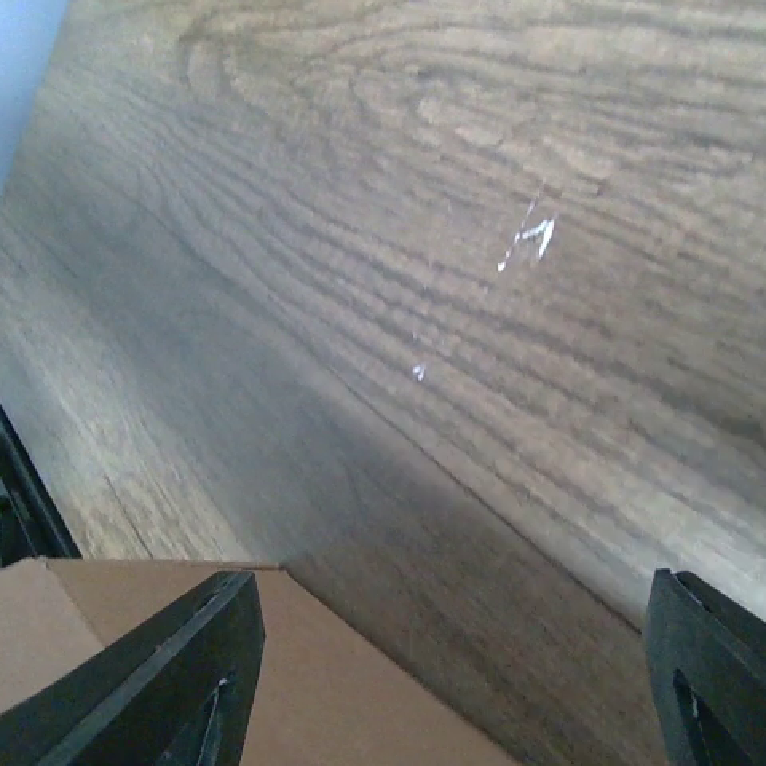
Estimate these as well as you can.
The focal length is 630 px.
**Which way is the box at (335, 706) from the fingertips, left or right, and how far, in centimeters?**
It comes to 3.2 cm to the left.

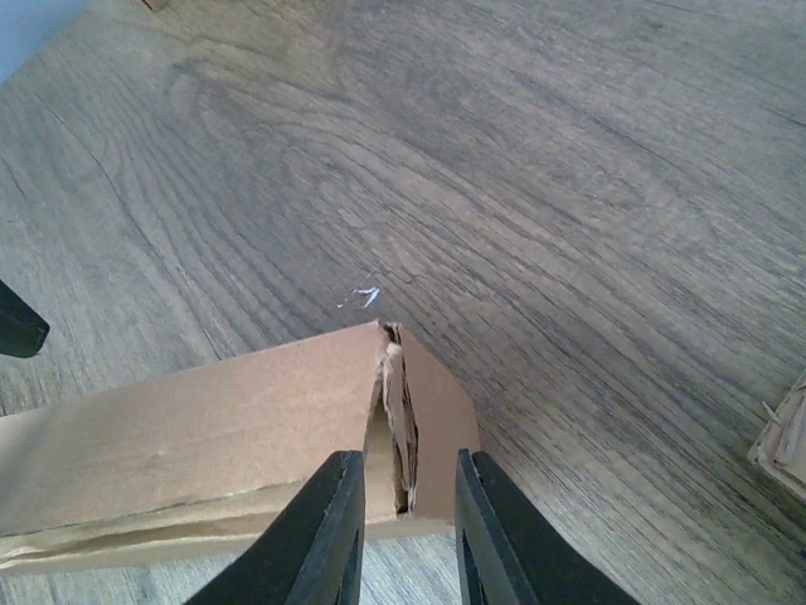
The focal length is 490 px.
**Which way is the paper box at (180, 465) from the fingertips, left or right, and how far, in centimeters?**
It comes to 5.5 cm to the left.

